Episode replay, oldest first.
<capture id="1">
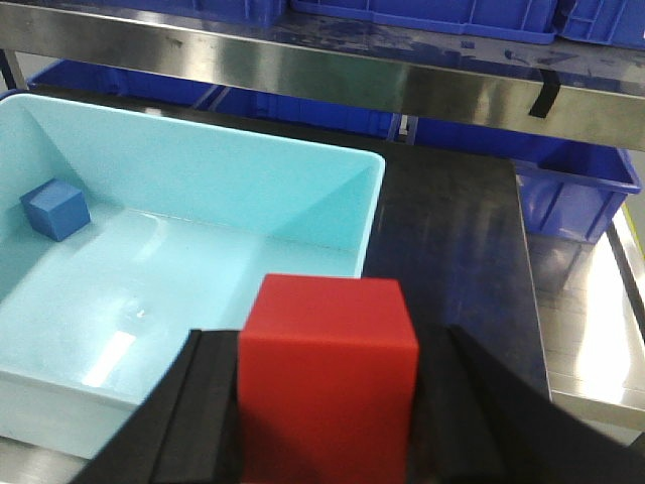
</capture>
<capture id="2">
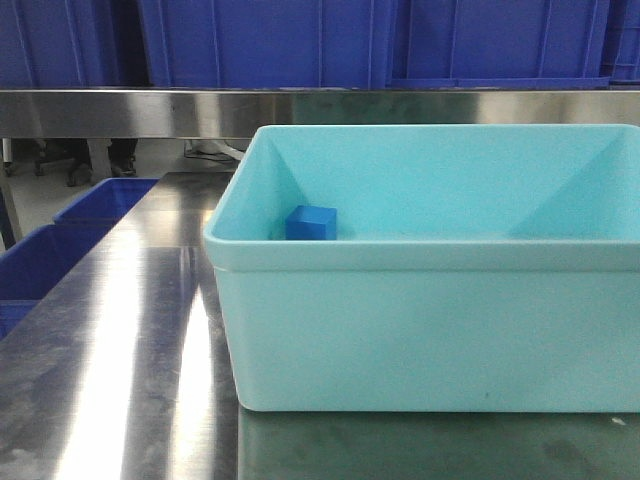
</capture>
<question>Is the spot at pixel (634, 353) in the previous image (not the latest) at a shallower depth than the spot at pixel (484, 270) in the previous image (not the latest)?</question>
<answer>Nope</answer>
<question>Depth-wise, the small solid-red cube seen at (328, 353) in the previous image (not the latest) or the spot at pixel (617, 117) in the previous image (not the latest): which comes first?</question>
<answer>The small solid-red cube seen at (328, 353) in the previous image (not the latest)</answer>
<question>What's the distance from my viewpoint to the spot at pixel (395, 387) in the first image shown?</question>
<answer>~3.6 inches</answer>
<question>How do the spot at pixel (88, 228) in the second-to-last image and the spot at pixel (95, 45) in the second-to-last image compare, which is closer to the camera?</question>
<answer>The spot at pixel (88, 228) in the second-to-last image</answer>
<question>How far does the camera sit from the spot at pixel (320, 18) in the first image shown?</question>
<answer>~25.5 inches</answer>
